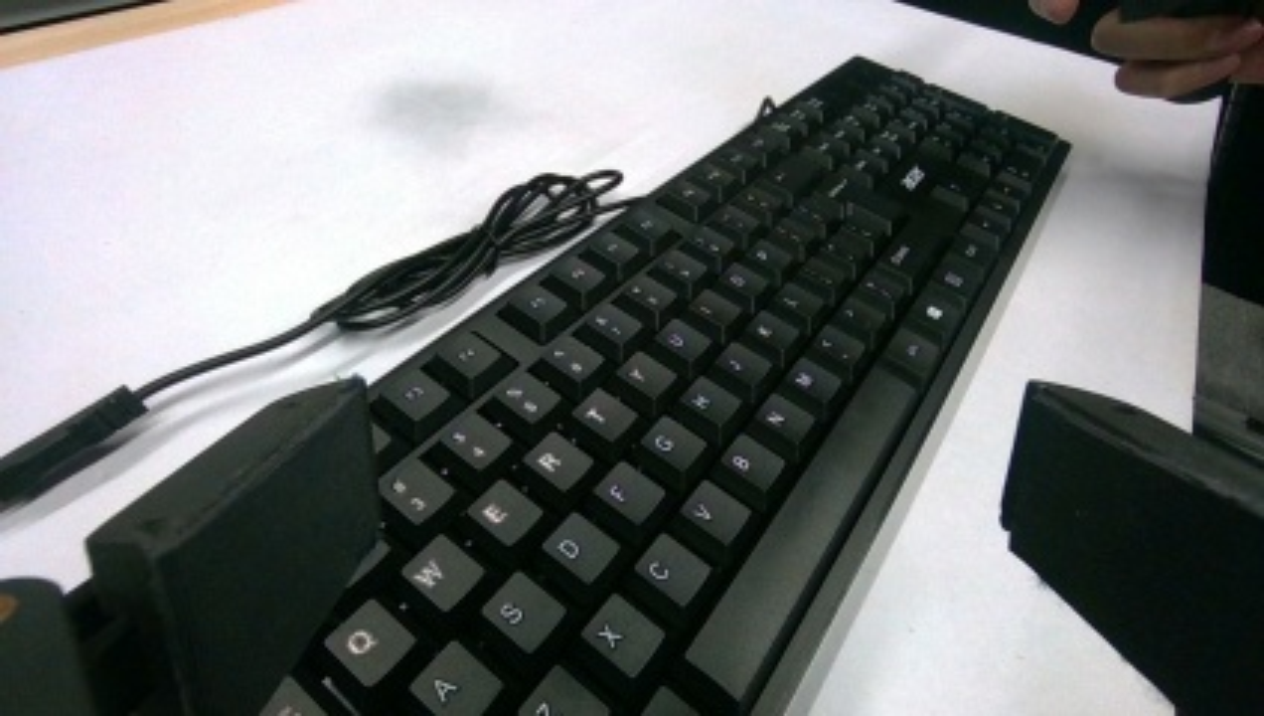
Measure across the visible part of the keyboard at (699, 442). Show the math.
Physical size ≈ 13.0 cm
Endpoints: (463, 322), (875, 532)
Apparent size = sqrt((875 - 463)^2 + (532 - 322)^2) = 462 px
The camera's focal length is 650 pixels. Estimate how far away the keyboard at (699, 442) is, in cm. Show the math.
Depth = focal length * physical size / apparent size = 650 * 13.0 / 462 = 18.3 cm
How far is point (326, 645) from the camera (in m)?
0.13
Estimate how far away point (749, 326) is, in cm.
20.6
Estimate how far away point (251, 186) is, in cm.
26.0
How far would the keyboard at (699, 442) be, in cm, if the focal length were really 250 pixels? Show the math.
Depth = focal length * physical size / apparent size = 250 * 13.0 / 462 = 7.0 cm
